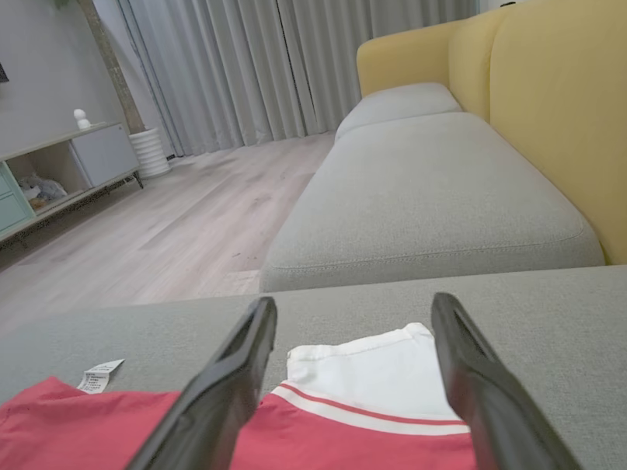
What is the distance between the camera and the spot at 578,217 in feet?
=> Looks like 1.9 ft.
Estimate, in the real 3D scene, the distance from the spot at 67,29 to the spot at 100,199. I need it in feet.
=> My estimate is 4.0 ft.
The spot at 365,331 is how far from the spot at 578,217 in feet?
=> They're about 1.4 ft apart.
how far the spot at 401,101 from the spot at 78,196
I need it in feet.
=> About 6.6 ft apart.
Is the distance from the camera to the spot at 503,71 smaller than the distance from the camera to the spot at 100,199?
=> Yep
Report the depth value at the spot at 78,196. I need it in feet.
=> Around 8.3 ft.
